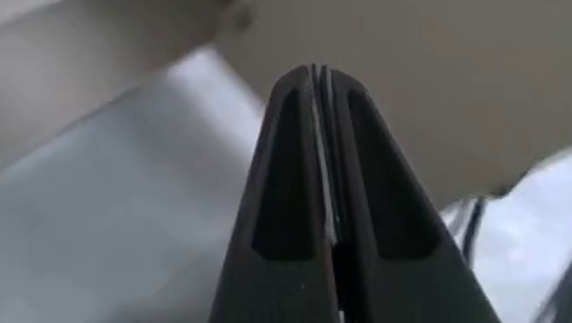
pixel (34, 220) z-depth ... 78 cm.
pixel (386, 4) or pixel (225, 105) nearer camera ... Pixel (386, 4).
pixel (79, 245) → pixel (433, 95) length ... 51 cm.
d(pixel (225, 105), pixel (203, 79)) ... 6 cm.
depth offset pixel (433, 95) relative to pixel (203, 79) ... -28 cm.
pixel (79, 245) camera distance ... 79 cm.
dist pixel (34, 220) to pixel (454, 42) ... 59 cm.
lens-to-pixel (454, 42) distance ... 63 cm.
